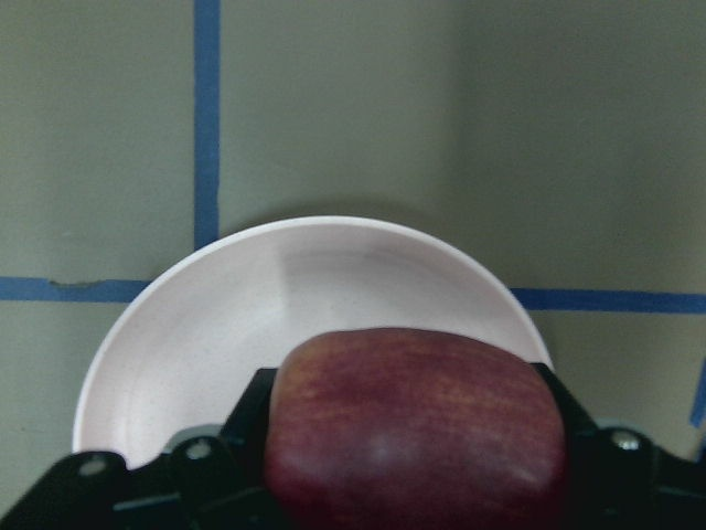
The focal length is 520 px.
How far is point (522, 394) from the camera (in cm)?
11.7
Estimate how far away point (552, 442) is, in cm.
10.5
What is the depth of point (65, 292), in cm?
21.5
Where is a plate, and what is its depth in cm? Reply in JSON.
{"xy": [224, 315], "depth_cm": 21.5}
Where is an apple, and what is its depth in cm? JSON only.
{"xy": [410, 430], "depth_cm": 10.8}
